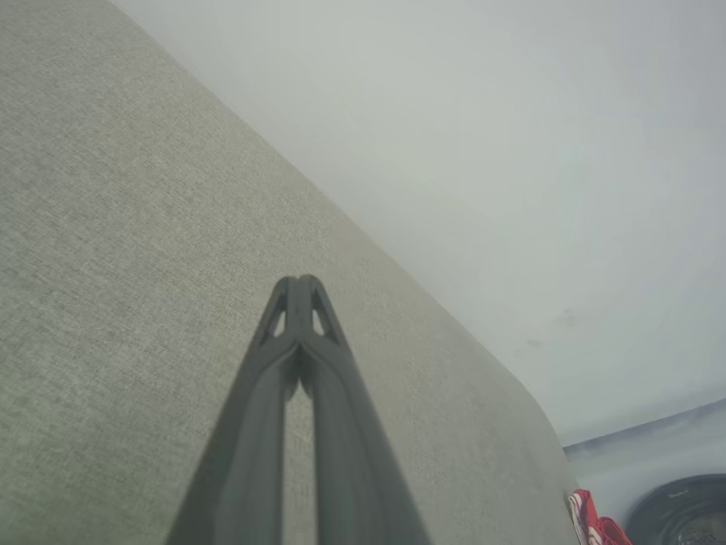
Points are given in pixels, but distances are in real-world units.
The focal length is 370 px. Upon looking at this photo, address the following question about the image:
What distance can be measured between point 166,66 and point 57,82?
0.127m

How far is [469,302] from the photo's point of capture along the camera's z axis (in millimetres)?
843

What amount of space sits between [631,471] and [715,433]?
227 millimetres

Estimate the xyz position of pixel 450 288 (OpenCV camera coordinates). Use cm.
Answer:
(18.3, 3.3, 81.6)

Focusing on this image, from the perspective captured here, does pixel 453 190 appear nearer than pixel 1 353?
No

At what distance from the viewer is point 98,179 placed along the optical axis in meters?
0.191

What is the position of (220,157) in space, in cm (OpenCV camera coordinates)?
(-11.7, -9.6, 29.3)

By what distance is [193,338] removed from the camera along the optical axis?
19.1 centimetres

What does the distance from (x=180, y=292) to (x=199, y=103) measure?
0.209 m

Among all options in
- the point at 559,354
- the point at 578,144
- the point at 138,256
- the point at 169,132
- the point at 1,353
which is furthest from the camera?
the point at 559,354

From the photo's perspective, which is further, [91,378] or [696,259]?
[696,259]

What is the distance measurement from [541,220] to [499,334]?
0.317 m

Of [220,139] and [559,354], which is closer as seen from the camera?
[220,139]

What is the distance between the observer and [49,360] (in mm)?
137

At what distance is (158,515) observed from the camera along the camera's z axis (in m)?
0.145

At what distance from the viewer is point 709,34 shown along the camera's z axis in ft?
1.667

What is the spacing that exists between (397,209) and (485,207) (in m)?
0.153

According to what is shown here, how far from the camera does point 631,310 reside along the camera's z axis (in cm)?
84.6

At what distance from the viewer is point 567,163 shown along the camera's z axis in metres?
0.632

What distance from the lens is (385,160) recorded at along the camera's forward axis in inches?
24.86

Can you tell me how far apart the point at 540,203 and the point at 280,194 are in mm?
516

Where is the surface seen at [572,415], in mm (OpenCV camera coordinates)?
(591, 405, 1129)

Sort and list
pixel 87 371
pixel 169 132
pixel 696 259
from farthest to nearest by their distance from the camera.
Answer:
pixel 696 259, pixel 169 132, pixel 87 371
